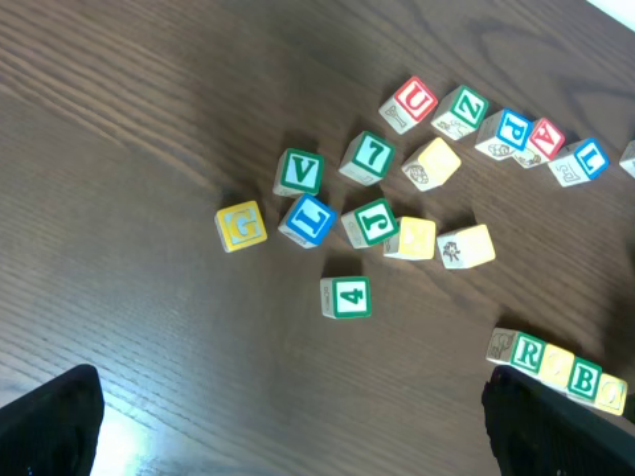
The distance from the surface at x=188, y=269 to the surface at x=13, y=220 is 5.0 inches.
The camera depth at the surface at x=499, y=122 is 14.9 inches.
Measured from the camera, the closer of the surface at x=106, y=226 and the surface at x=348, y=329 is the surface at x=106, y=226.
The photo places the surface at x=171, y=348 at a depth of 12.4 inches.
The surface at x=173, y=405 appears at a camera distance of 12.3 inches.
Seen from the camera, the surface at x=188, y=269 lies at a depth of 12.7 inches.
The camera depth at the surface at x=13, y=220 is 11.5 inches.
